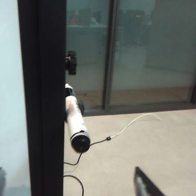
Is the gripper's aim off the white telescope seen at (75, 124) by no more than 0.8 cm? No.
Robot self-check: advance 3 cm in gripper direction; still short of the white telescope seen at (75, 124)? Yes.
